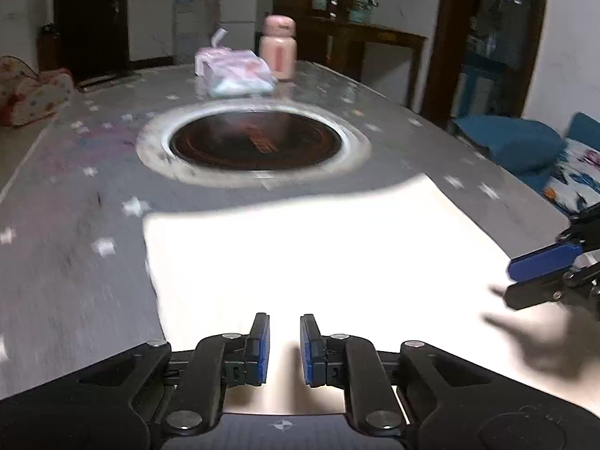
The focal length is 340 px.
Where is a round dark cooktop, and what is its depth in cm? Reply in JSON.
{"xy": [273, 140], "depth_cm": 44.2}
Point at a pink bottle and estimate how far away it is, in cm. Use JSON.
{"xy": [278, 46], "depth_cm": 65.5}
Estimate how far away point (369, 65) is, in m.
2.73
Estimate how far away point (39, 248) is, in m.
0.24
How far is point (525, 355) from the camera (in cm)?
17.8
